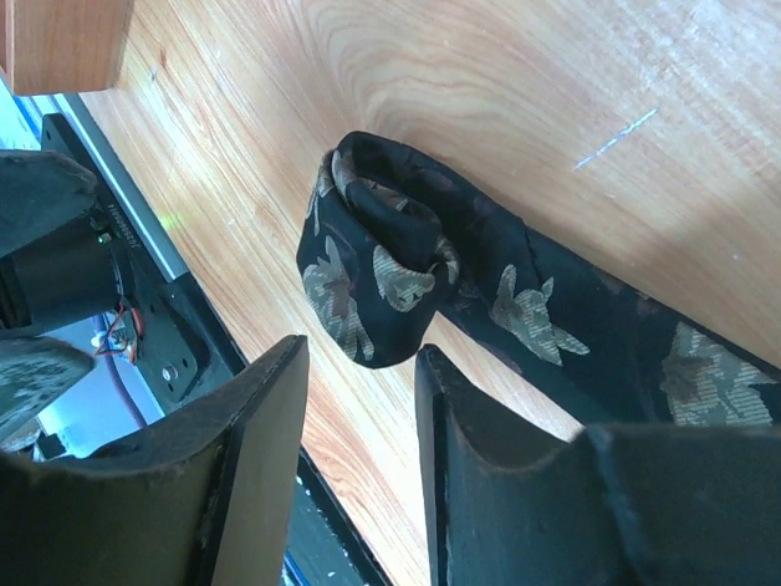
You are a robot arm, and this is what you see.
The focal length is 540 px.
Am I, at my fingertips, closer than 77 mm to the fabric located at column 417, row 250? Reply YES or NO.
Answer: YES
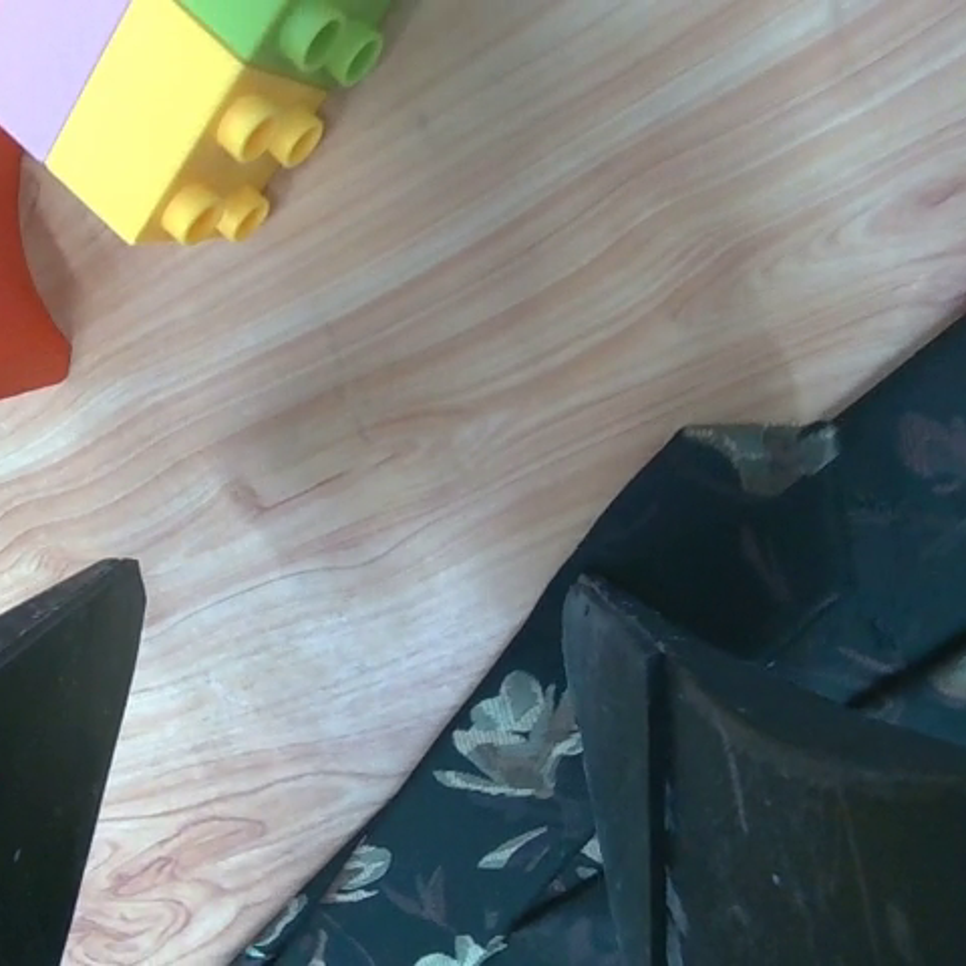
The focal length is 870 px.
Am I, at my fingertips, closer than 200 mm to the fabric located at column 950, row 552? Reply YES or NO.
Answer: YES
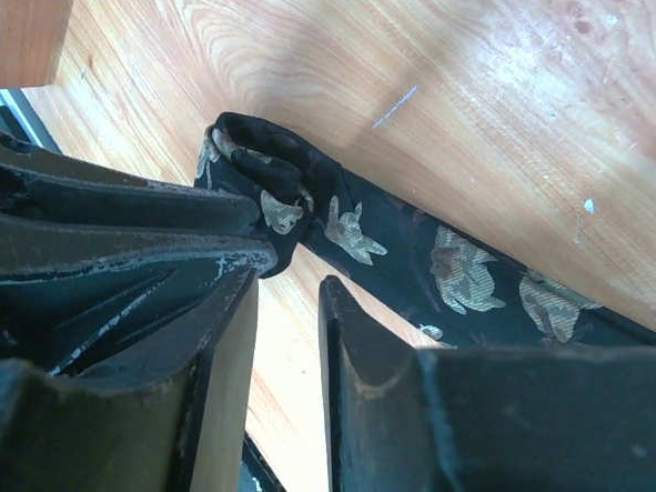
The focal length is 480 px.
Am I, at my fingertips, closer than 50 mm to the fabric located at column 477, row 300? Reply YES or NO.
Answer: NO
